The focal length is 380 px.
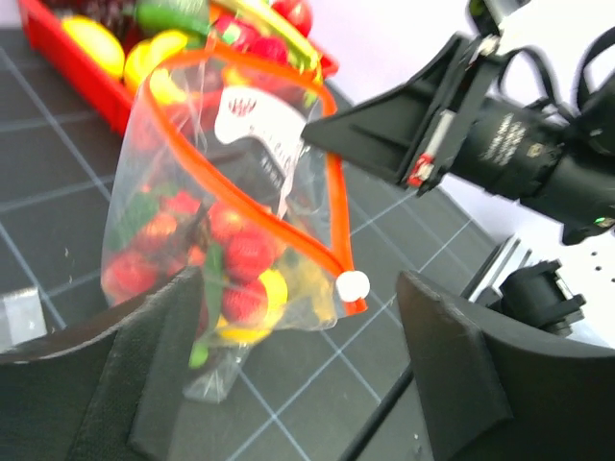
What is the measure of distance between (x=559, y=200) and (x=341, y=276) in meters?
0.143

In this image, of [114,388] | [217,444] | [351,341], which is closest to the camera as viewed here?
[114,388]

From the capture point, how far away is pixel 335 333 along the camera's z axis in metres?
0.448

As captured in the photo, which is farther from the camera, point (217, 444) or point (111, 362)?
point (217, 444)

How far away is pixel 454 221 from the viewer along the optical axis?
0.712m

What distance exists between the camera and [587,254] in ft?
1.370

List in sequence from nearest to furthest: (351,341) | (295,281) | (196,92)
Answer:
(295,281) → (196,92) → (351,341)

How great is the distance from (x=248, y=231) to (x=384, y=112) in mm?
127

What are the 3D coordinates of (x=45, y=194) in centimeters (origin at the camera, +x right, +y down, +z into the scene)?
(-27.8, -4.0, 39.5)

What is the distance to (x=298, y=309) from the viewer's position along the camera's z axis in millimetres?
228

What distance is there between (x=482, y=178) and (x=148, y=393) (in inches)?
8.80

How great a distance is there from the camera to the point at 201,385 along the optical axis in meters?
0.349

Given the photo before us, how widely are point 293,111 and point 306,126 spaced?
24mm

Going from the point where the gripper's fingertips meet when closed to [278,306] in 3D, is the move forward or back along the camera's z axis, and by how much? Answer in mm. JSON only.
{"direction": "forward", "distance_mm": 80}

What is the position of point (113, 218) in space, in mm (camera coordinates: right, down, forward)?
(-125, -9, 242)

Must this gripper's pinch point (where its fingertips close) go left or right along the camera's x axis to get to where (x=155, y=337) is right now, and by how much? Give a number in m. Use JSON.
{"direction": "left", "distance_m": 0.036}

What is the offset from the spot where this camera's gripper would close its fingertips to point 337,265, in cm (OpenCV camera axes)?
(1.9, 0.0, 5.8)

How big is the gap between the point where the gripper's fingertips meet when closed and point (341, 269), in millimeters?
63

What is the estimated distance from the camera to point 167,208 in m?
0.206

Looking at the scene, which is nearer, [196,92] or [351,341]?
[196,92]

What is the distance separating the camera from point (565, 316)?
1.357 ft

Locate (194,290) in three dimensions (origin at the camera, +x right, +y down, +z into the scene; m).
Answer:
(-0.040, 0.020, 0.132)

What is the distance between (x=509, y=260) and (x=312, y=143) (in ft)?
1.918

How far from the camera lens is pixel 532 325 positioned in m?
0.436

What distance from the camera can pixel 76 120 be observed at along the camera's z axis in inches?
18.52

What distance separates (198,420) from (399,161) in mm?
278

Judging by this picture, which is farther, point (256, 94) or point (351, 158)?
point (256, 94)
